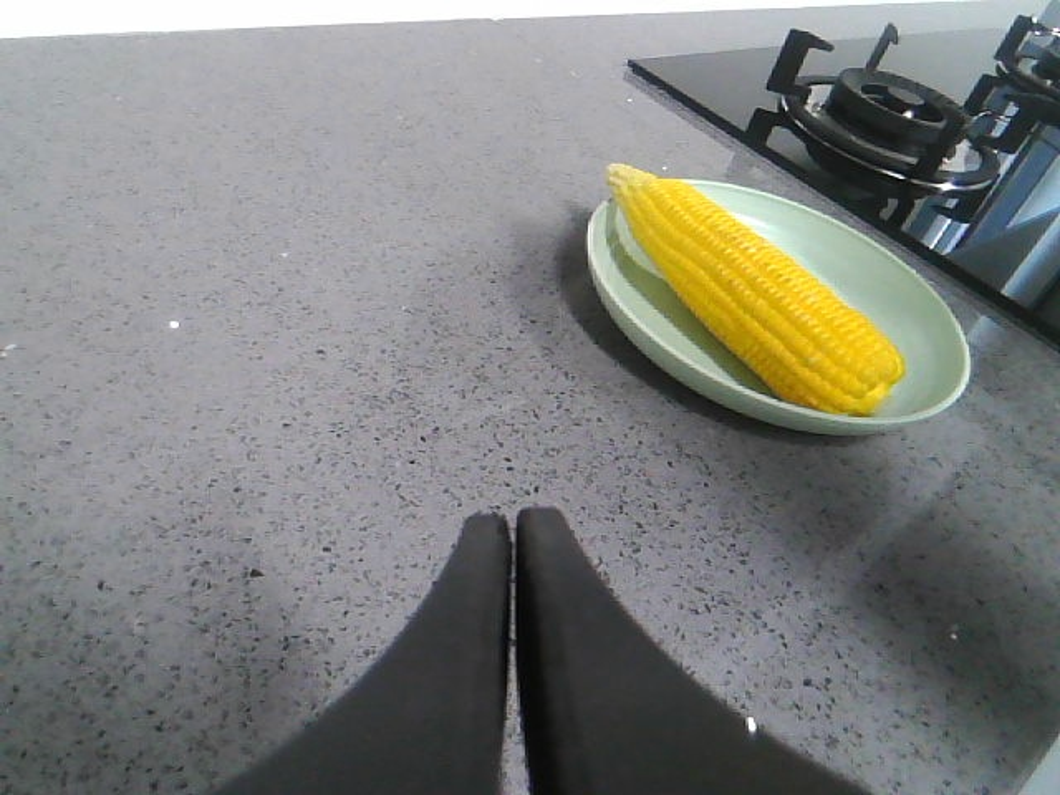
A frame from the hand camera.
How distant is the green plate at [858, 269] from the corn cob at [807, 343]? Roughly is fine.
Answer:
Between the corn cob at [807, 343] and the green plate at [858, 269], the distance is 146 millimetres.
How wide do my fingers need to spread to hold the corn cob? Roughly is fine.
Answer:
The corn cob measures 48 millimetres across.
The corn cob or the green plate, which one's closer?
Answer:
From the camera's viewpoint, the closer of the green plate and the corn cob is the corn cob.
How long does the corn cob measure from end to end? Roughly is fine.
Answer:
At its longest, the corn cob measures roughly 173 millimetres.
